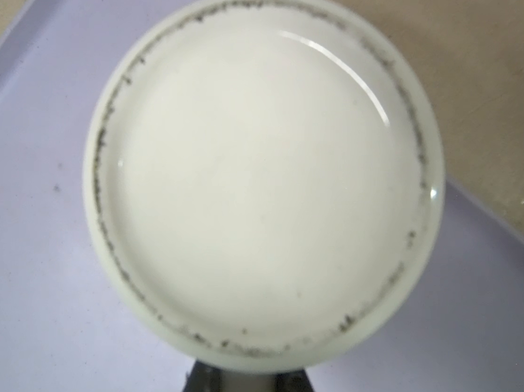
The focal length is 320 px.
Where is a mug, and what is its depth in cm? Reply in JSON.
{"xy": [263, 165], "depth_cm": 7.0}
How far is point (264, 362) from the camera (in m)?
0.064
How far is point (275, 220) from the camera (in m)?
0.069
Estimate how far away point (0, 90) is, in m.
0.160
